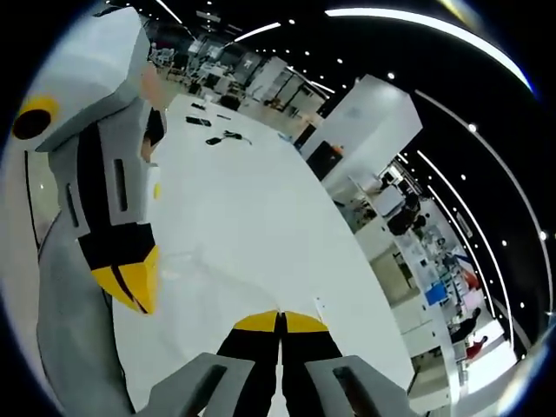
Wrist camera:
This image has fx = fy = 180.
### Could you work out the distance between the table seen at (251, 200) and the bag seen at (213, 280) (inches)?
15.1 in

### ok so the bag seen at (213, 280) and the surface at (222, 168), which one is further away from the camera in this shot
the surface at (222, 168)

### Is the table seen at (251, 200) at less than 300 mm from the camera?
no

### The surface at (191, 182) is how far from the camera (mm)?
576 mm

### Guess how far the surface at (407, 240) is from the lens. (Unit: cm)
200.9 cm

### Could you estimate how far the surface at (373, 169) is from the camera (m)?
2.759 m

